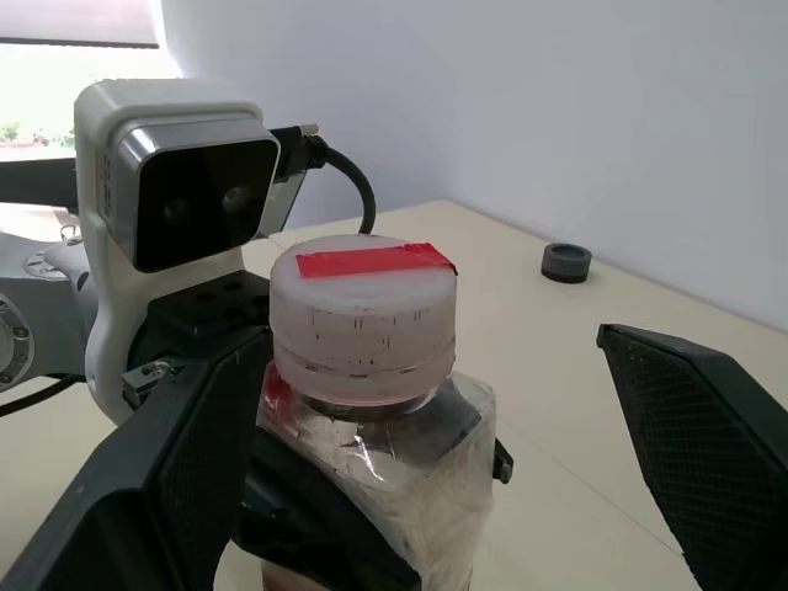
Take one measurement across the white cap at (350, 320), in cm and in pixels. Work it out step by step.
Physical span: about 3.8 cm
Opposite edges: (270, 318), (455, 323)
Span in the image = sqrt((455 - 270)^2 + (323 - 318)^2) = 185 px
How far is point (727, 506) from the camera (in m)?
0.07
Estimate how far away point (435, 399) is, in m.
0.11
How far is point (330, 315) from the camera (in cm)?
8.8
